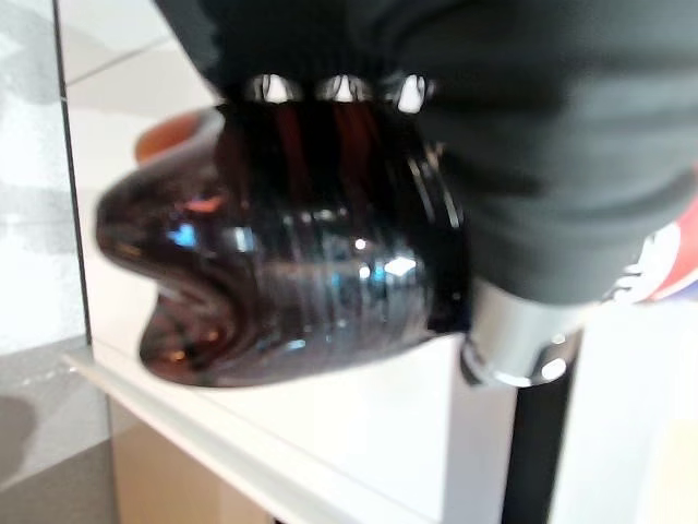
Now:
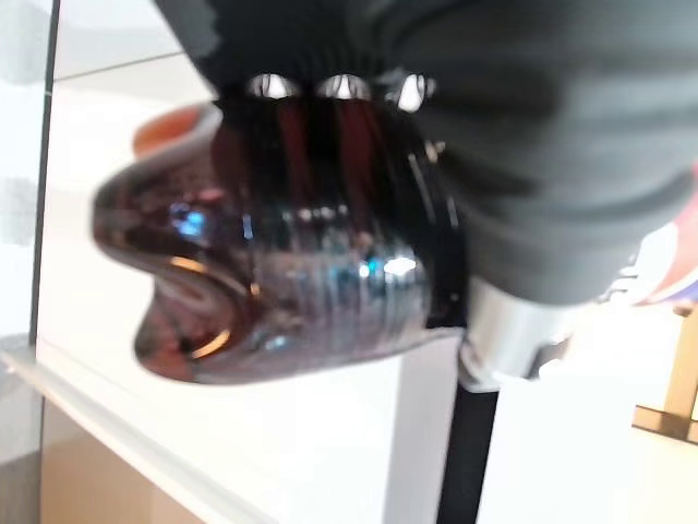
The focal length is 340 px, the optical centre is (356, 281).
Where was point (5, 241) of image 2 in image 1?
[49, 251]
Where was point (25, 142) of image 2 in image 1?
[51, 151]
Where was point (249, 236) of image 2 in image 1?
moved
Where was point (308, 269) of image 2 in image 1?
moved
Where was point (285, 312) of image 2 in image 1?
moved
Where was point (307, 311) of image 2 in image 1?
moved
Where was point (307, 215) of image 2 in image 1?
moved
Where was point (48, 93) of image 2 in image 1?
[63, 99]
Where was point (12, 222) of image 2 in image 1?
[52, 231]
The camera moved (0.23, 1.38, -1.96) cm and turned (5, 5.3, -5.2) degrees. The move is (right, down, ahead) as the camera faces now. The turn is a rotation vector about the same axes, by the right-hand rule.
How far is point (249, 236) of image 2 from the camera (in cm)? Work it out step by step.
Match in image 1: it moved, so can't triangulate
Depth ≈ 6.8 cm
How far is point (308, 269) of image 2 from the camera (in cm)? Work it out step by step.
Match in image 1: it moved, so can't triangulate
Depth ≈ 7.1 cm
